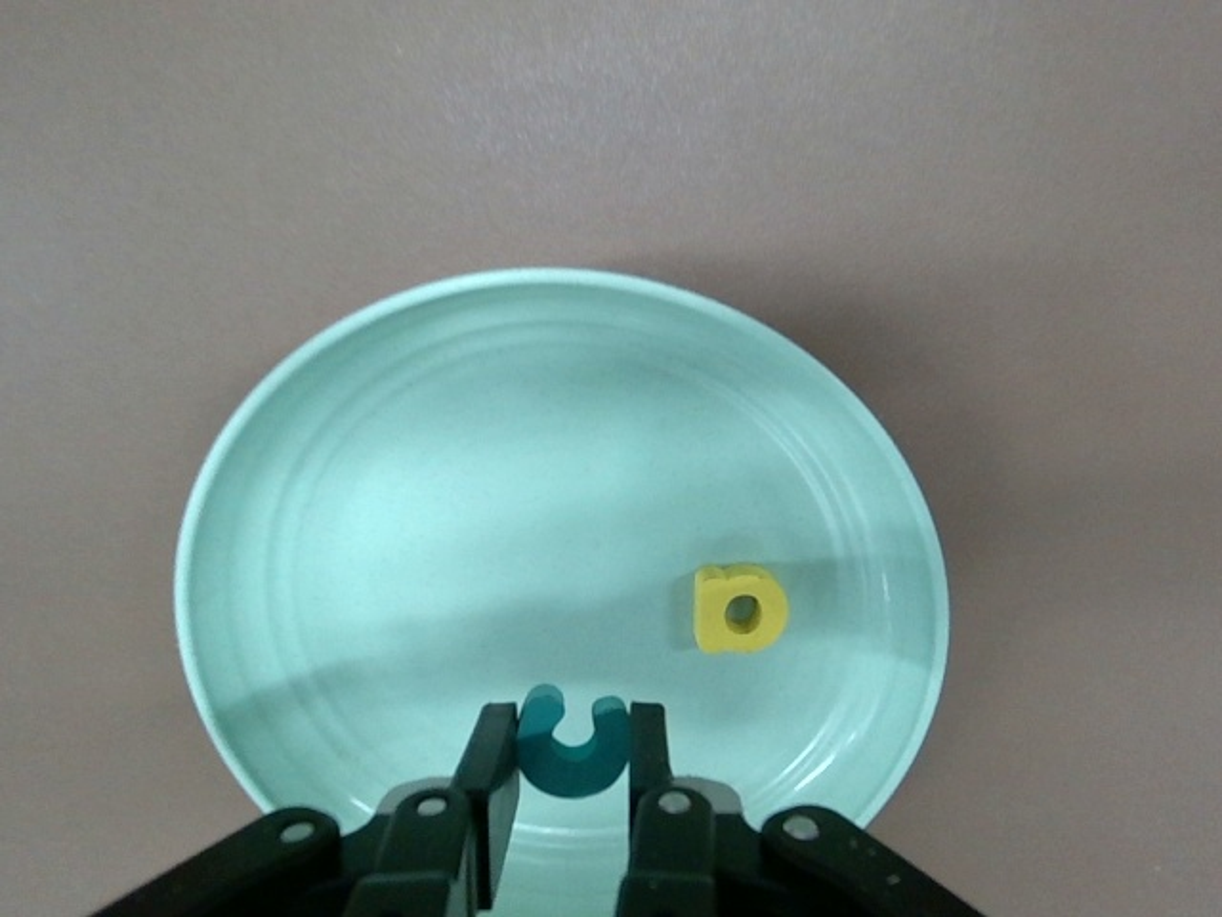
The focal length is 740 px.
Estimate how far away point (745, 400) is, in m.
0.19
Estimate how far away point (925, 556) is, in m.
0.18
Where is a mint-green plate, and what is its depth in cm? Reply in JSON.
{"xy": [464, 505], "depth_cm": 20.2}
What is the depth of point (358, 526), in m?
0.20
